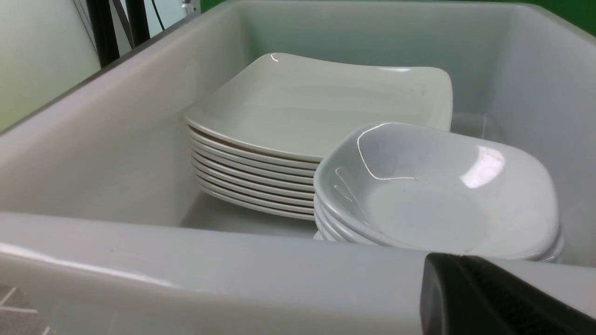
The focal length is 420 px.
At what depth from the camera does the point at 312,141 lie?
1.288 ft

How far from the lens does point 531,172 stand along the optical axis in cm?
23.3

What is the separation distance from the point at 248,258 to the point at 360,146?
14.6 cm

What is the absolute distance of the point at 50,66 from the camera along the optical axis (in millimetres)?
1639

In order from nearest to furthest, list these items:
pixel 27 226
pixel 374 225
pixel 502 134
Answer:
1. pixel 27 226
2. pixel 374 225
3. pixel 502 134

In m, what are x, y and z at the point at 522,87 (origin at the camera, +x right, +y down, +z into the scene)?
(0.258, -0.100, 0.492)

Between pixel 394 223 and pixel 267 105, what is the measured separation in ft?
0.864

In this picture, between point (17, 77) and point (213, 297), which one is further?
point (17, 77)

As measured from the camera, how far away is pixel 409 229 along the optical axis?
0.749 ft

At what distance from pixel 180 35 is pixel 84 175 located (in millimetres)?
200

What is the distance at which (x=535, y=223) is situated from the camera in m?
0.207

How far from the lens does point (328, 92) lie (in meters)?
0.490

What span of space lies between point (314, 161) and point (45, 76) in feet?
5.447

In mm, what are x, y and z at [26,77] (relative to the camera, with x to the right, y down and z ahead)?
(-991, -345, 1532)

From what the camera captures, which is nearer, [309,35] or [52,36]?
[309,35]

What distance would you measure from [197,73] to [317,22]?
0.681 feet

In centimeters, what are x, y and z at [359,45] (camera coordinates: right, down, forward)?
(8.2, -17.6, 58.2)

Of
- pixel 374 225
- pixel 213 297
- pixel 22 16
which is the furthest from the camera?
pixel 22 16

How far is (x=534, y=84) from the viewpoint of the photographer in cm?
46.3

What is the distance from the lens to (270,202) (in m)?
0.369

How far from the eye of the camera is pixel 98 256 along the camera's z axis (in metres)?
0.147

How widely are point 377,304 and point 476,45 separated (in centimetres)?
53.3

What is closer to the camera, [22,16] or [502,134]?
[502,134]
